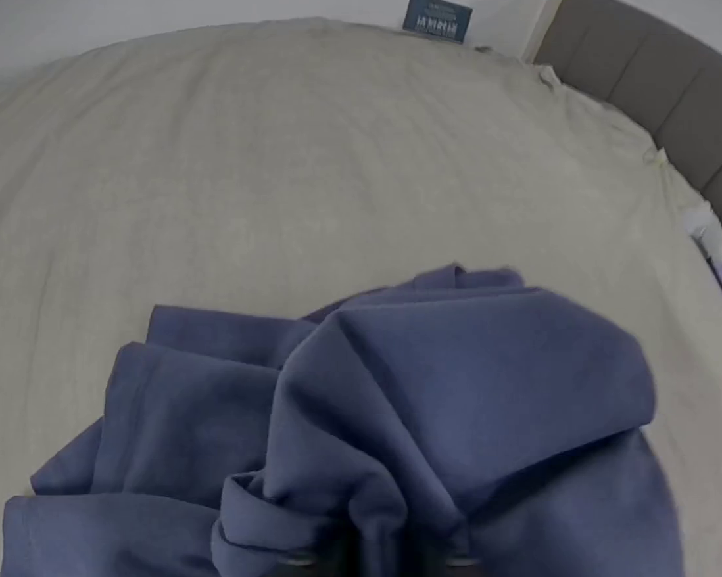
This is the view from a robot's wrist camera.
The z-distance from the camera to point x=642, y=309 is 0.266 meters.
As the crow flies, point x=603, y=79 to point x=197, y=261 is 0.892 meters.
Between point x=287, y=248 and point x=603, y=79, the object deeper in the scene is point x=603, y=79.
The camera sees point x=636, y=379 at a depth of 0.150 meters.
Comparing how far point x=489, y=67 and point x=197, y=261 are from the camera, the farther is point x=489, y=67.
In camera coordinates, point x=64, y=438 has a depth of 0.129 meters.
